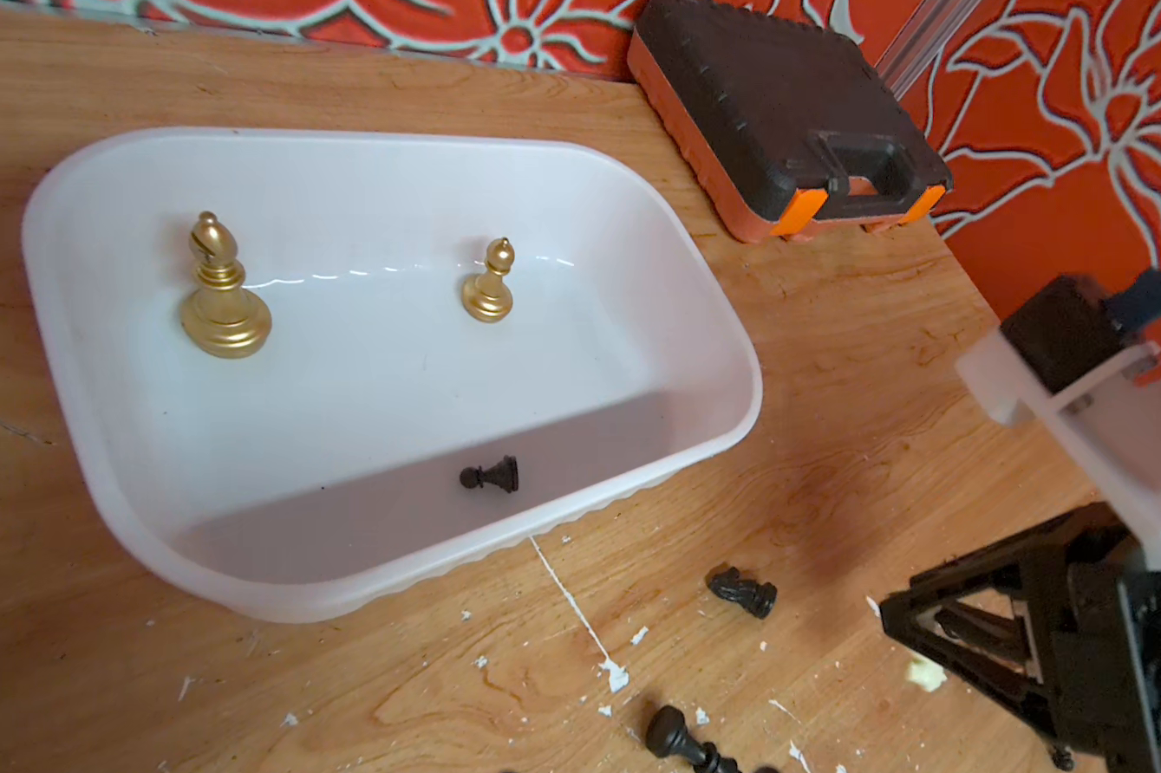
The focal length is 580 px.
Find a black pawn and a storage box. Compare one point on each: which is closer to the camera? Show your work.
Black pawn: pixel (492, 478), depth ≈ 25.3 cm
Storage box: pixel (731, 361), depth ≈ 28.3 cm
Depths: 25.3 < 28.3
Answer: black pawn
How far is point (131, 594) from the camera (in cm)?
18.8
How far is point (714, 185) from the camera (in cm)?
42.6
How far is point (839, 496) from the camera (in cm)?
36.3
